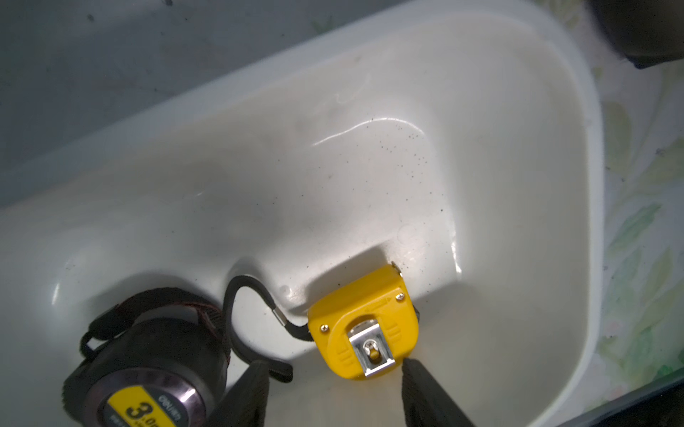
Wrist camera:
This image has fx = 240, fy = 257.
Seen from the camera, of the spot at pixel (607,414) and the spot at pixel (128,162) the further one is the spot at pixel (607,414).
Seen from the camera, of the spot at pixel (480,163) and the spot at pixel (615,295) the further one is the spot at pixel (615,295).
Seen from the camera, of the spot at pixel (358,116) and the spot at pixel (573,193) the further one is the spot at pixel (358,116).
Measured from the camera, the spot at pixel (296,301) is 141 millimetres away.
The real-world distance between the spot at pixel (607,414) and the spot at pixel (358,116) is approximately 360 millimetres.
